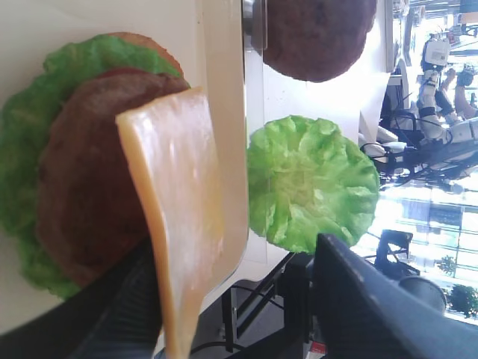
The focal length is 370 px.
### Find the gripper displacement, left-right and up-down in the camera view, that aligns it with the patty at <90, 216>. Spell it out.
five centimetres to the left and one centimetre up

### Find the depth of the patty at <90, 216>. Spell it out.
thirteen centimetres

